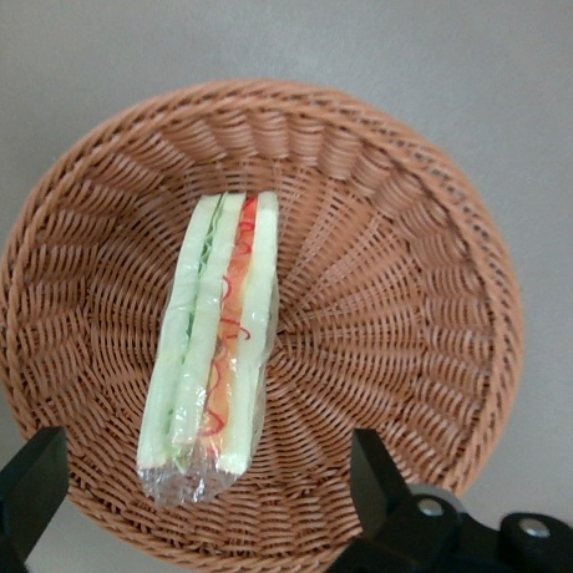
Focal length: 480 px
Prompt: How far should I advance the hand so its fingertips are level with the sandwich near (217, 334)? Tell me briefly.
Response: 6.3 centimeters more.

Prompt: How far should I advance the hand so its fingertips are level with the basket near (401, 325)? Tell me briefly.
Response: 13.6 centimeters more.

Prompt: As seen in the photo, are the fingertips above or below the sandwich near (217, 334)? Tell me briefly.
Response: The fingertips appear below the sandwich near (217, 334) in the photo.

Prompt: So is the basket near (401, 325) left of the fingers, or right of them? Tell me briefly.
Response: My answer: right.

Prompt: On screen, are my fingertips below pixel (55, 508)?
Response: No.

